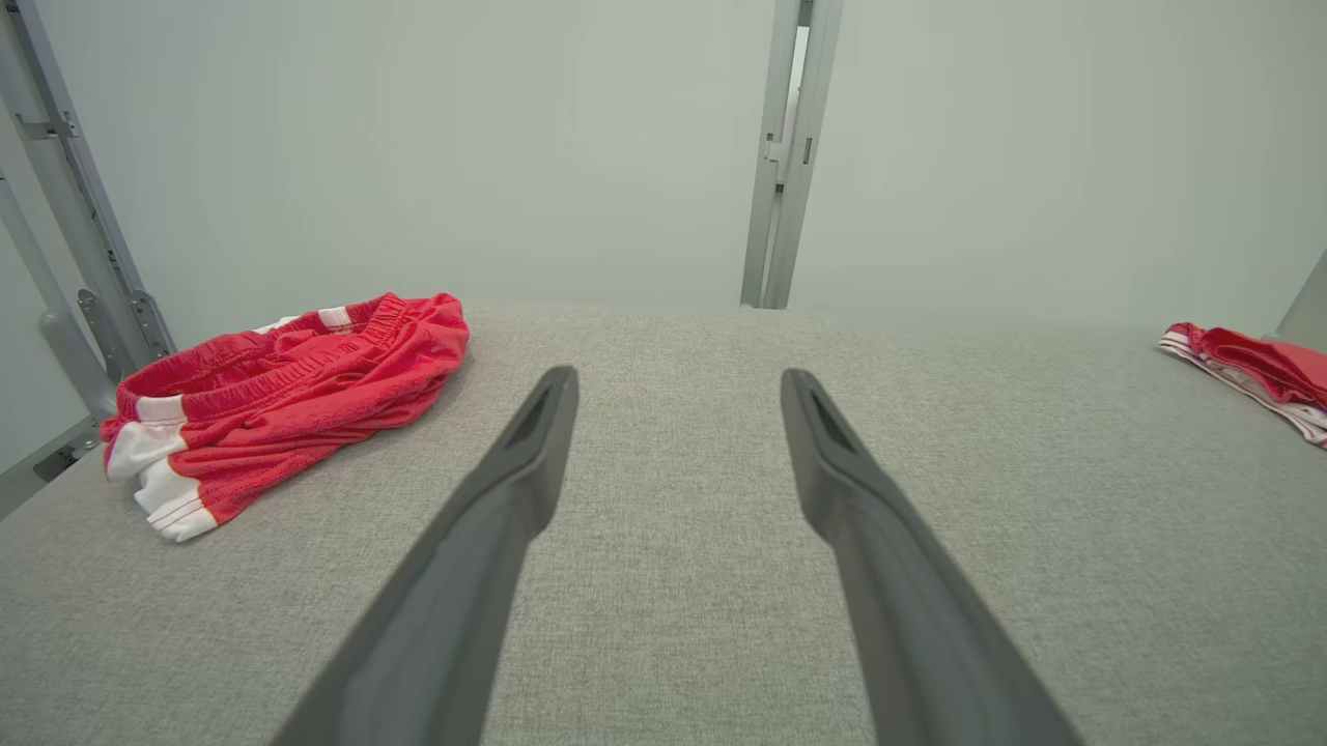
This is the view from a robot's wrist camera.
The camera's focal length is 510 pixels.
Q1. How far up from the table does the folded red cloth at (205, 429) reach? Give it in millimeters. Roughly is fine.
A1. 45 mm

